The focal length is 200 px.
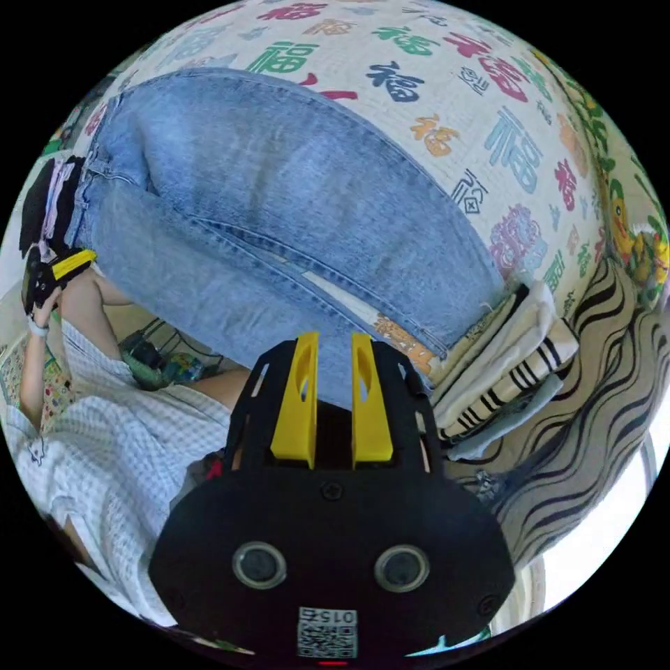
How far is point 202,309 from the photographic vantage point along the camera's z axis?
25.3 centimetres

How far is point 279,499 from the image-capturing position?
0.135 ft

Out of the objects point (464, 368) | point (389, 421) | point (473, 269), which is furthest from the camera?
point (464, 368)

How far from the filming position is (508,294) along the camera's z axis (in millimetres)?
264

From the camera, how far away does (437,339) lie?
1.002 feet

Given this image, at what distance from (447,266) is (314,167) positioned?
21.1cm

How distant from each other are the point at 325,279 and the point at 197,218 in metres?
0.185

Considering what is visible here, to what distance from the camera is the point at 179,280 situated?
225mm

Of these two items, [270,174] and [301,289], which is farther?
[301,289]

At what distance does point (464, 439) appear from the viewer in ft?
1.100

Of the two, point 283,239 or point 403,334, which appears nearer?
point 283,239

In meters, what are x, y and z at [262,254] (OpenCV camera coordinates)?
(-0.091, -0.105, 0.220)

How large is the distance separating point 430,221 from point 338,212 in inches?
4.62

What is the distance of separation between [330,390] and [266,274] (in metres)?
0.231

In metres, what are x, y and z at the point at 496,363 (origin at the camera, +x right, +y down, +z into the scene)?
(0.270, 0.040, 0.265)

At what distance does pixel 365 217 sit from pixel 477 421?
1.351ft

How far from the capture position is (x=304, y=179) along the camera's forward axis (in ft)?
0.571

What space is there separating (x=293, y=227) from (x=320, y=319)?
5.04 inches

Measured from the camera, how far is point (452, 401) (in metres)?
0.326

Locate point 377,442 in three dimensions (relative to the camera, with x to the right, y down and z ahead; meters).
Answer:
(0.014, 0.035, 0.061)

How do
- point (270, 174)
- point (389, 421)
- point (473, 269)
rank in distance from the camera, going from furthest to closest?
point (473, 269)
point (270, 174)
point (389, 421)

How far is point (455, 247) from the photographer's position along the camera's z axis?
8.72 inches

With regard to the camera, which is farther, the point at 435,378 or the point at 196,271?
the point at 435,378
